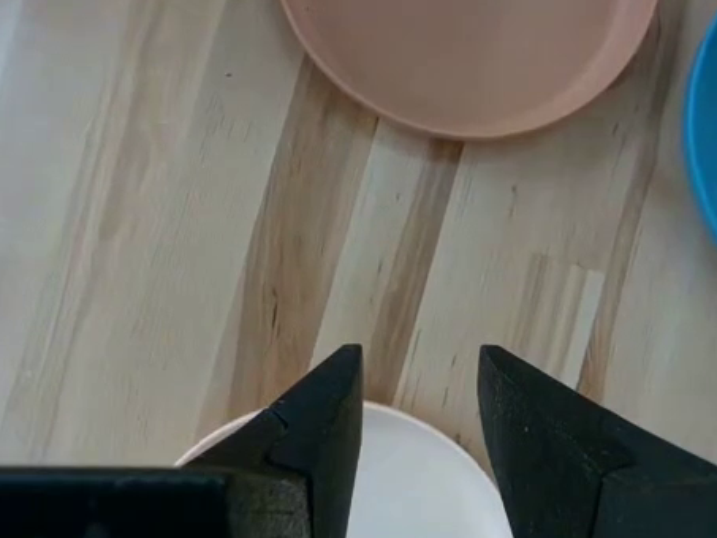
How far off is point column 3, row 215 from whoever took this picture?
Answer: Roughly 24.8 cm.
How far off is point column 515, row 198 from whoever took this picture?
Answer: Roughly 25.6 cm.
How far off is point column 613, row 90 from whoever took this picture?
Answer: Roughly 26.0 cm.
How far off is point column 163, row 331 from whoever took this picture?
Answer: Roughly 24.8 cm.
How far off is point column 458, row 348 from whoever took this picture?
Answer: Roughly 25.2 cm.
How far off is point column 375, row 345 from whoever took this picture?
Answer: Roughly 25.1 cm.
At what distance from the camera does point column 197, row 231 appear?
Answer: Roughly 25.0 cm.
